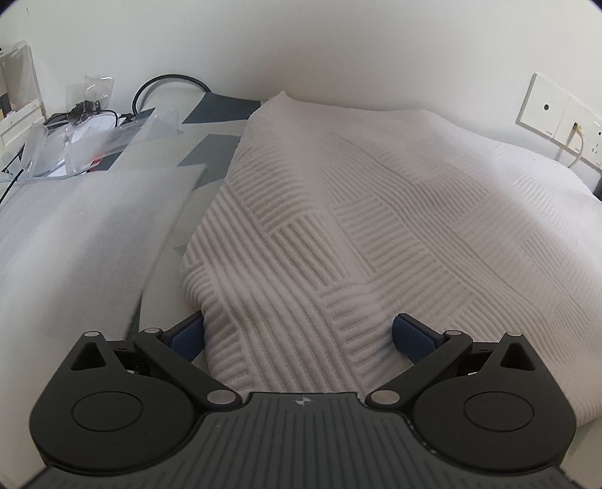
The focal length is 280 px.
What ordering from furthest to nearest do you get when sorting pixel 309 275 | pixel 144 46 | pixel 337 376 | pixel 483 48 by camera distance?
pixel 144 46
pixel 483 48
pixel 309 275
pixel 337 376

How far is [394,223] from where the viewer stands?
7.89 inches

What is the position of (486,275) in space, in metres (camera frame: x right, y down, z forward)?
(0.138, 0.019, 0.177)

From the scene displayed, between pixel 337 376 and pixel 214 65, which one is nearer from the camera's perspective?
pixel 337 376

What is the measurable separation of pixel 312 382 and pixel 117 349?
3.24 inches

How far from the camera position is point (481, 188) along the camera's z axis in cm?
23.2

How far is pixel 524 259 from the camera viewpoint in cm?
19.1

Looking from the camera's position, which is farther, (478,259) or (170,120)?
(170,120)

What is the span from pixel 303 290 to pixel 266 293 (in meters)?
0.018

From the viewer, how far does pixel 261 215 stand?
0.166 meters

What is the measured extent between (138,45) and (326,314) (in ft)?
1.568

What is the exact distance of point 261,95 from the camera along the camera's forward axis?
1.195ft

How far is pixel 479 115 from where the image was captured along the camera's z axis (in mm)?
325

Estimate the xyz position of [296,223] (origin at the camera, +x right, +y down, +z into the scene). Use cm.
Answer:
(-0.3, -1.5, 16.2)

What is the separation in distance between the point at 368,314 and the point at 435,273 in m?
0.068

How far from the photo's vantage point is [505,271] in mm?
180

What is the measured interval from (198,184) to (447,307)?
0.736 ft

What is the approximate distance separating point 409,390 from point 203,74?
1.468 feet

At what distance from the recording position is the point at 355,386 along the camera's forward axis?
0.117 m

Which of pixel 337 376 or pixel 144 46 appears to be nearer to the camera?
pixel 337 376

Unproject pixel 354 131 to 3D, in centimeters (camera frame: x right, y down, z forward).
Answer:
(6.0, -13.4, 29.3)

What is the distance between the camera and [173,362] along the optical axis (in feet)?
0.245

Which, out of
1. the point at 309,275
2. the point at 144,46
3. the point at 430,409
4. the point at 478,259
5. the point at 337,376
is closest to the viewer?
the point at 430,409
